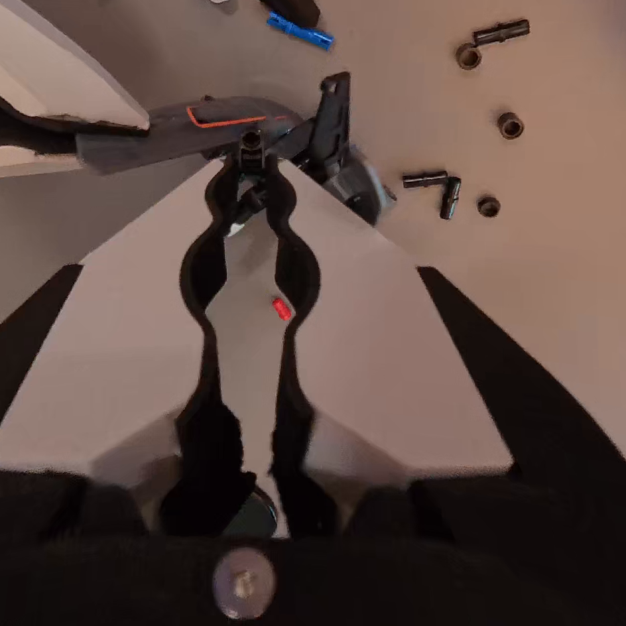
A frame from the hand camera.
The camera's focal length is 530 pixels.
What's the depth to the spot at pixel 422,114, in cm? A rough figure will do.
About 19 cm.
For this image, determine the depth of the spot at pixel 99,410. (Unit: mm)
70 mm or so.
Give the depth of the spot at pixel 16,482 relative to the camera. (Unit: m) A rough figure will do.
The spot at pixel 16,482 sits about 0.06 m away.
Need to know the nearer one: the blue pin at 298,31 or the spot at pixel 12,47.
Should be the spot at pixel 12,47.
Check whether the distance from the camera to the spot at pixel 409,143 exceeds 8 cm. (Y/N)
Y
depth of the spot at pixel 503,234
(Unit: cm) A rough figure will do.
Close to 21 cm.
